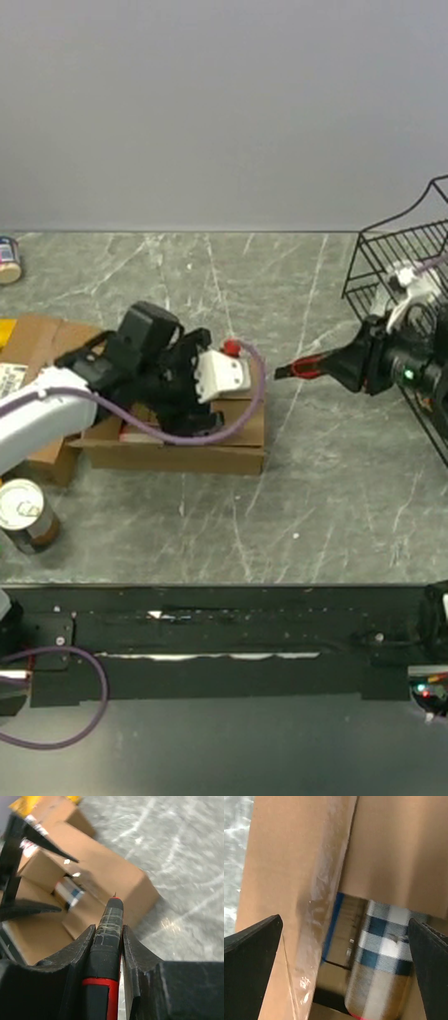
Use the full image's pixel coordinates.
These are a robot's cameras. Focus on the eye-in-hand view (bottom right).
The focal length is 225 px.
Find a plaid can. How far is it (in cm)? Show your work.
Pixel: (380, 980)
Edges: (355, 958), (410, 971)
Span in pixels = sqrt((410 - 355)^2 + (971 - 958)^2) = 57 px
Physical span ≈ 5.6 cm
Depth = focal length * physical span / span in pixels = 225 * 5.6 / 57 = 22.1 cm
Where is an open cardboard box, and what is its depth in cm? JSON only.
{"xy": [411, 843], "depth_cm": 14.6}
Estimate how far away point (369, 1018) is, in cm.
23.6
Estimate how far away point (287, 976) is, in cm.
17.7
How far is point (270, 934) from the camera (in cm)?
13.0
